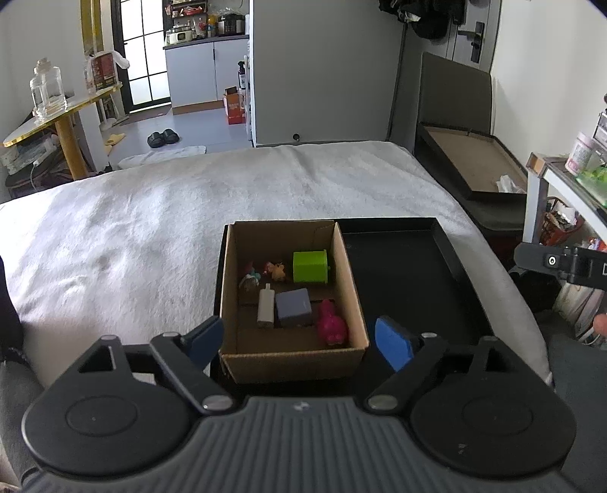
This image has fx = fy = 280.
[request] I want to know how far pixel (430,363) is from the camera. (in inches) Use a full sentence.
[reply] Pixel (430,363) lies at roughly 3.0 in from the camera.
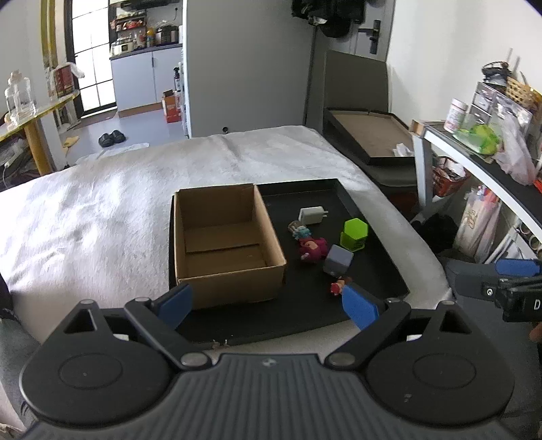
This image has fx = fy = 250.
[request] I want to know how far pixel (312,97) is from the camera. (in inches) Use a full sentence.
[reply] Pixel (312,97) lies at roughly 68.9 in from the camera.
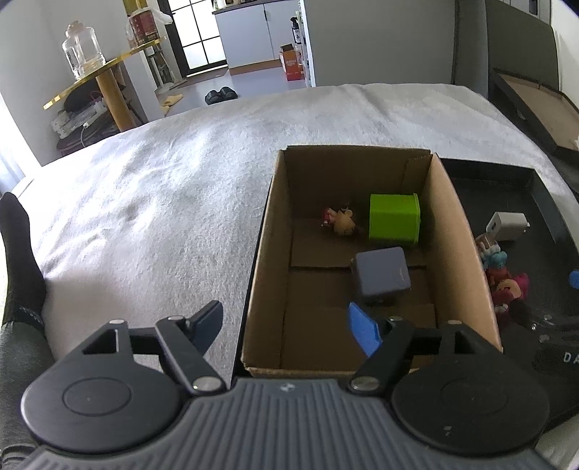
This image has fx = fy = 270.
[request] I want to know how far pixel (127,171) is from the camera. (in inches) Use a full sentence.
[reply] Pixel (127,171) lies at roughly 19.6 in from the camera.
